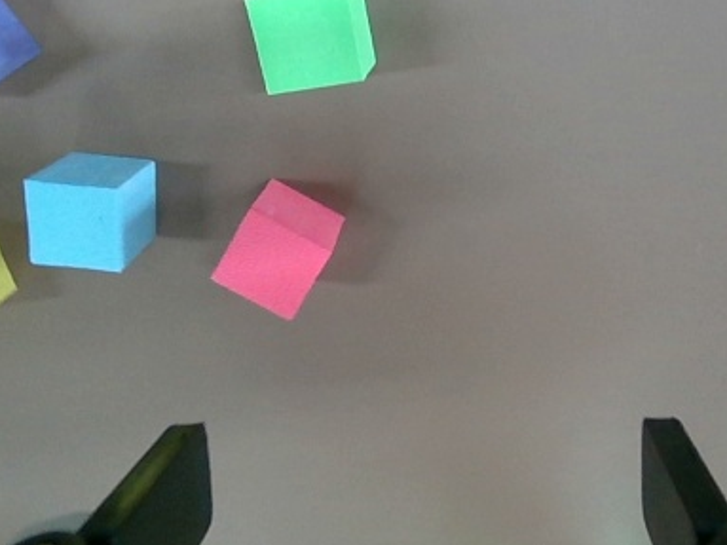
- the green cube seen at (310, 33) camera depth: 43.8 cm
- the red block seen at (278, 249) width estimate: 6.1 cm
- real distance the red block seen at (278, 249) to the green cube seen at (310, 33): 14.3 cm
